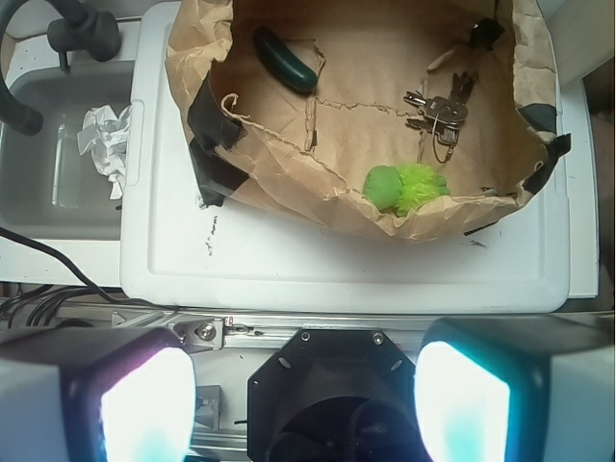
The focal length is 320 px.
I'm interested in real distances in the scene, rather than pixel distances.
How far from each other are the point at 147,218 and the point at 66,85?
190mm

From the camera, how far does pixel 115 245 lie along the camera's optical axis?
303mm

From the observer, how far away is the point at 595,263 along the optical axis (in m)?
0.276

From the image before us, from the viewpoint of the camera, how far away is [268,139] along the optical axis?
6.38 inches

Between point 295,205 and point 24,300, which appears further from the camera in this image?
point 24,300

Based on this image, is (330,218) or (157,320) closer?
(330,218)

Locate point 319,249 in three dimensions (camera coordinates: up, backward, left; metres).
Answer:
(-0.013, -0.282, -0.023)

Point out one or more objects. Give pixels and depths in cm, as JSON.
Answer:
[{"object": "paper basket", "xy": [198, 57], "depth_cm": 17.5}, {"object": "silver keys", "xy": [441, 111], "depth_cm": 28.2}, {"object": "white lid", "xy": [337, 266], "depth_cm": 28.1}]

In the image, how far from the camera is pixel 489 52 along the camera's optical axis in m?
0.263

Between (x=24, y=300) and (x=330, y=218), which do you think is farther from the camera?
(x=24, y=300)

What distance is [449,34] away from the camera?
11.25 inches

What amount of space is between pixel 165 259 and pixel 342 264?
0.522 feet

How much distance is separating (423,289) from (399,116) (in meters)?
0.158

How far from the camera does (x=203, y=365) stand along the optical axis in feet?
0.926

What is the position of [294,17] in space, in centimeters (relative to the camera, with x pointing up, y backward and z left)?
(20.2, -28.7, -0.1)

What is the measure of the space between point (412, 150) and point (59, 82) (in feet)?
1.235

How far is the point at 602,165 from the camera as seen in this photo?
283mm

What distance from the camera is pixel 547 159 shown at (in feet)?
0.542
